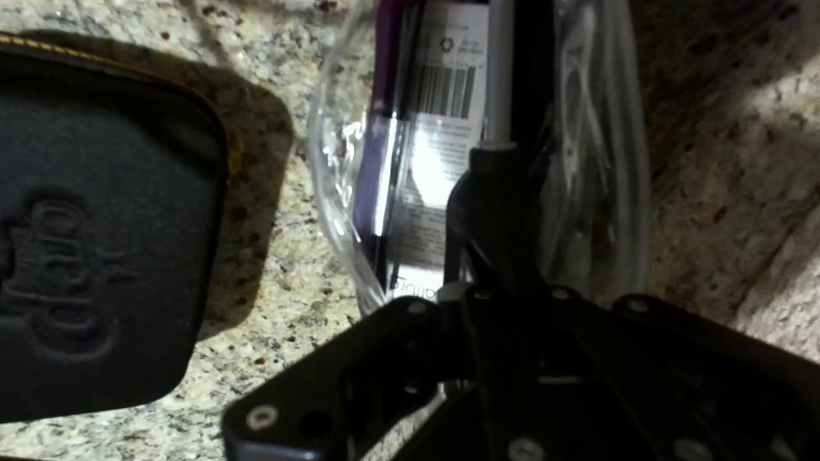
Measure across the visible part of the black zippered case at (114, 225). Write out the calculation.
Actual size ~ 13.2 cm
Edge pixels: (114, 66), (114, 408)
Size in the image = 408 - 66 = 342 px
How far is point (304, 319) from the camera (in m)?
0.275
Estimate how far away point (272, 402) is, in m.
0.087
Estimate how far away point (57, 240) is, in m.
0.155
